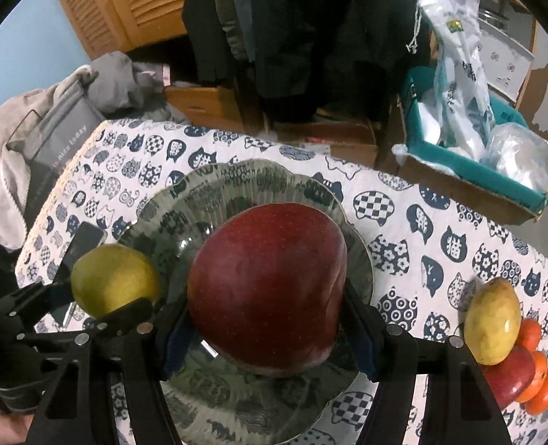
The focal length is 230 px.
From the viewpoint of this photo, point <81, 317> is 0.21 m away.
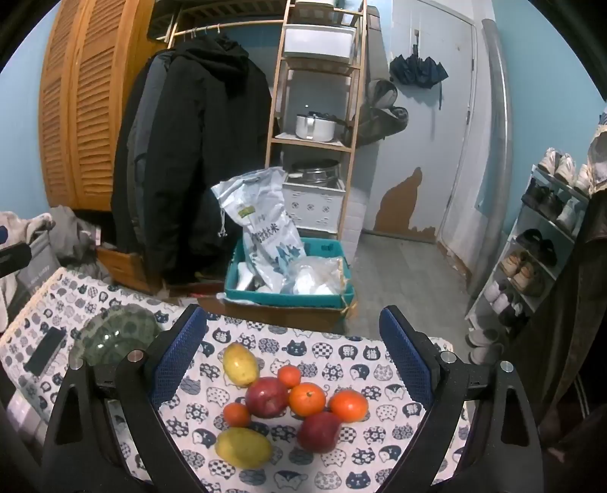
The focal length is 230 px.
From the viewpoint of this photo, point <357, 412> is 0.29 m away.
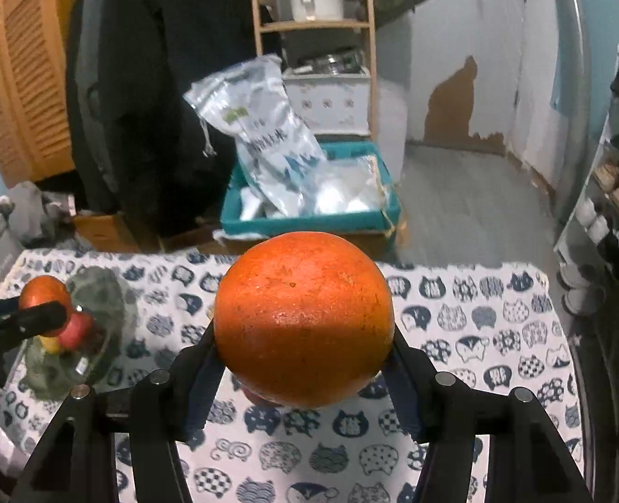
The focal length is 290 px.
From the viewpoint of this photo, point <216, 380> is 0.09 m away.
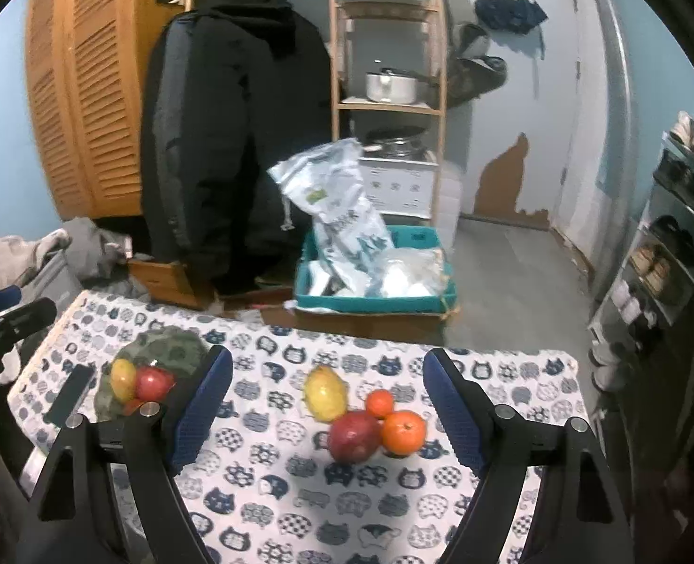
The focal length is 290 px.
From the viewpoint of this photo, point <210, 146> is 0.53 m away.
